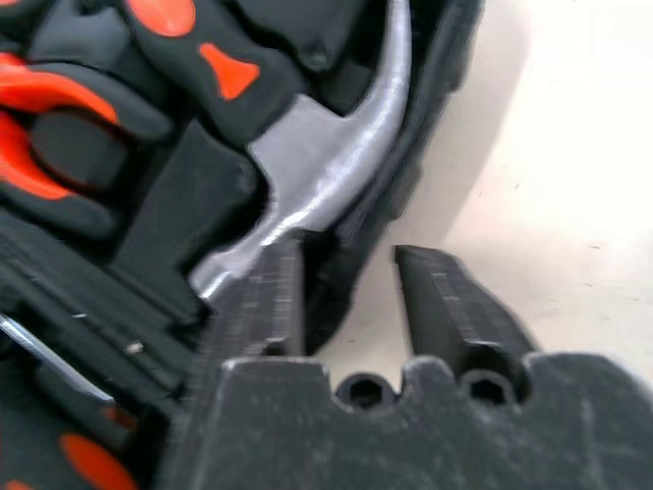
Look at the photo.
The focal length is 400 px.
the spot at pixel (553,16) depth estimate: 12.8 cm
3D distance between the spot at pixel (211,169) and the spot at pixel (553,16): 11.8 cm
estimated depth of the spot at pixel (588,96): 12.0 cm
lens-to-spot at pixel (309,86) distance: 11.8 cm
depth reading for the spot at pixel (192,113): 12.7 cm
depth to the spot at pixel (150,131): 12.5 cm
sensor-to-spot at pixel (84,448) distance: 12.1 cm
